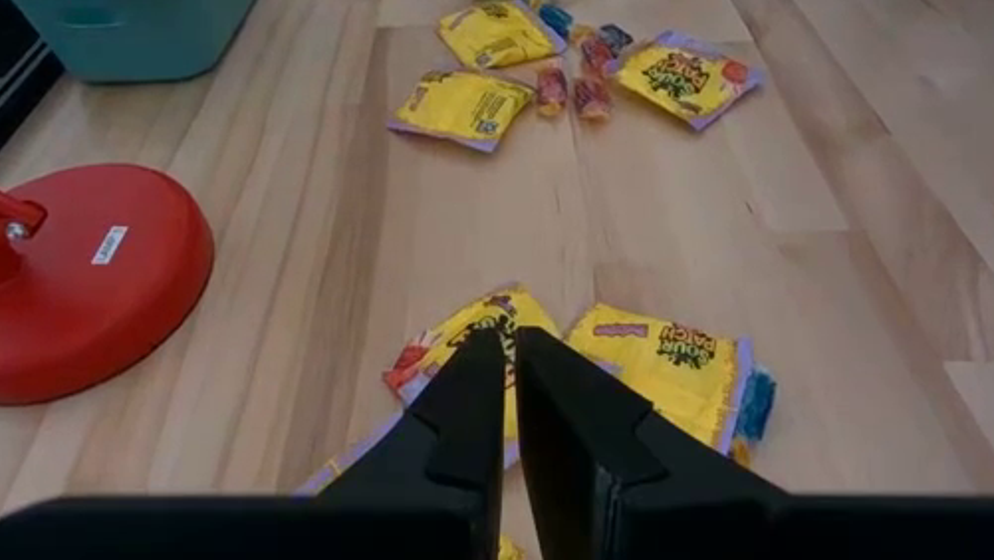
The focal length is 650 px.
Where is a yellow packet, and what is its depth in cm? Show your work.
Position in the image: (497, 34)
Endpoints: (447, 44), (542, 24)
Apparent size = √((542 - 447)² + (44 - 24)²) = 97 px
Real size ≈ 7.3 cm
Distance from the camera = focal length × real size / apparent size = 650 × 7.3 / 97 = 48.9 cm
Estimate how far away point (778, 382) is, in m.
0.271
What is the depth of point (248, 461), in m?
0.266
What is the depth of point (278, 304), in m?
0.323
